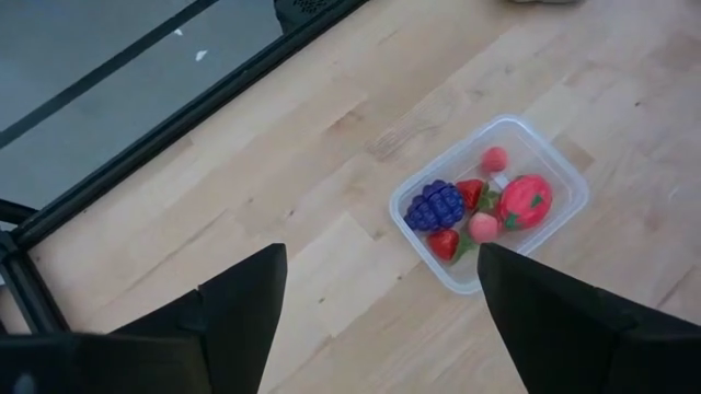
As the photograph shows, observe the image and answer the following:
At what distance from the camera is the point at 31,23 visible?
1.598m

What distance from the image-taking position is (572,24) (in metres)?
0.455

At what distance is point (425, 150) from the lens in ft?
1.362

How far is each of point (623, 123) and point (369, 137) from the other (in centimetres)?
30.0

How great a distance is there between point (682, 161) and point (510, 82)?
0.208 meters

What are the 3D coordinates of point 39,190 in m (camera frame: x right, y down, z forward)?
(-1.211, -0.035, 1.354)

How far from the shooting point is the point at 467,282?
369 millimetres

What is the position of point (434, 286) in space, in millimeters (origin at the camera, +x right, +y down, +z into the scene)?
(85, 90, 371)

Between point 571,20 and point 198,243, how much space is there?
1.776 ft

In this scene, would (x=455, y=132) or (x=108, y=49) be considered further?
(x=108, y=49)

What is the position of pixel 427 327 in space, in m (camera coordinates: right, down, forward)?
(0.075, 0.130, 0.359)

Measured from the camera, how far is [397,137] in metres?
0.421

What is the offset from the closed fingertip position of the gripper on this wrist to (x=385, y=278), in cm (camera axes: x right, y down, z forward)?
(2.3, 6.4, 26.6)

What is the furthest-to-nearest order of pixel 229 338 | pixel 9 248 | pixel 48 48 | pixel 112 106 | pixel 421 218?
pixel 48 48 > pixel 112 106 > pixel 9 248 > pixel 421 218 > pixel 229 338

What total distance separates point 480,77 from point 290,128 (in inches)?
9.59

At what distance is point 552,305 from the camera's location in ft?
0.240

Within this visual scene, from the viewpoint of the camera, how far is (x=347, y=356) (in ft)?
1.164

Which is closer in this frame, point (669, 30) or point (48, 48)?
point (669, 30)

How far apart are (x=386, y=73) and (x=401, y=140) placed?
94mm

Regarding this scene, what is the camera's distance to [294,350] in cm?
35.9

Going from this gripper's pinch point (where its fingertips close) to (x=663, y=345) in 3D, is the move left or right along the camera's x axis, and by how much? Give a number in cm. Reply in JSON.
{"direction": "right", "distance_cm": 3.4}

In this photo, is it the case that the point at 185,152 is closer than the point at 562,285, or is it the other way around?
the point at 562,285

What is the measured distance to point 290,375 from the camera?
35.2 centimetres

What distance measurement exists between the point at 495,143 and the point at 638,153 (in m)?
0.166

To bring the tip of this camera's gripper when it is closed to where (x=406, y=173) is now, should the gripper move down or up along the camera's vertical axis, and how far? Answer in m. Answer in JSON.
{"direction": "up", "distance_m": 0.050}

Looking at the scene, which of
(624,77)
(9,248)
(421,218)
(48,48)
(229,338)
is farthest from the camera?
(48,48)

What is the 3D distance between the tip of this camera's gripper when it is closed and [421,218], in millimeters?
254
